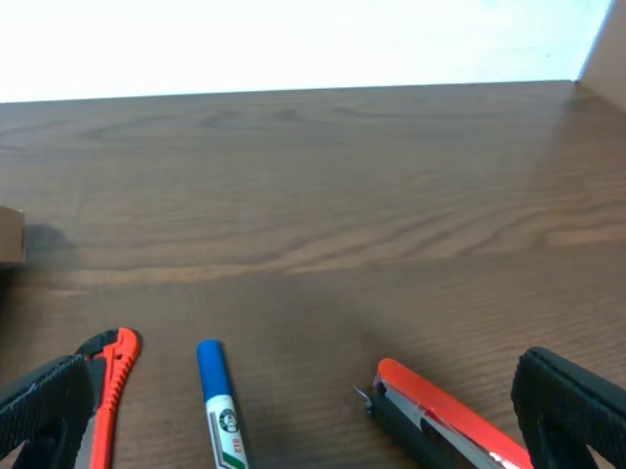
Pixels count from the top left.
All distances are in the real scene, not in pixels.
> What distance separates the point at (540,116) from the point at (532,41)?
That's roughly 0.142 meters.
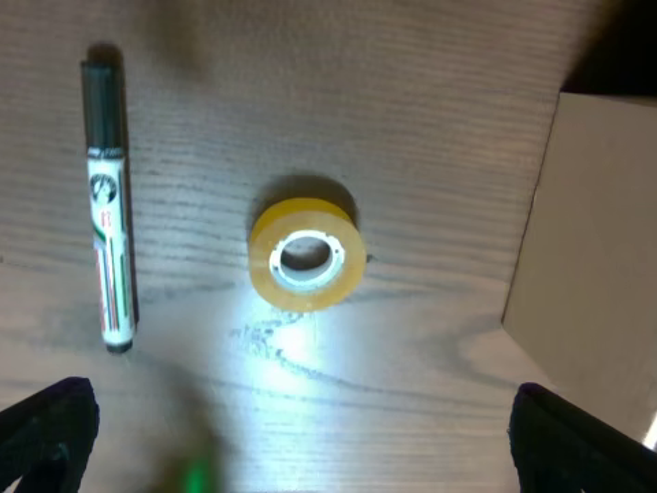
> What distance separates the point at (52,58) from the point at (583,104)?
That's roughly 0.227 meters.
